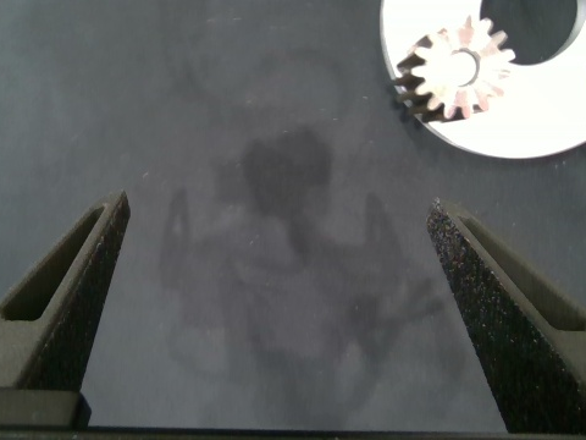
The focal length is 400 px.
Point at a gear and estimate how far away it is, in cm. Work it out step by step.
Location: (455, 69)
Edge pixels: (436, 33), (472, 112)
Apparent span = sqrt((472 - 436)^2 + (112 - 33)^2) = 87 px
True span ≈ 3.8 cm
Depth = focal length * true span / apparent span = 400 * 3.8 / 87 = 17.5 cm
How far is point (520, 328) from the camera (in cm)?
8.1
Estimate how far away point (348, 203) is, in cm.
20.8
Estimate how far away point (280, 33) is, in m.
0.195
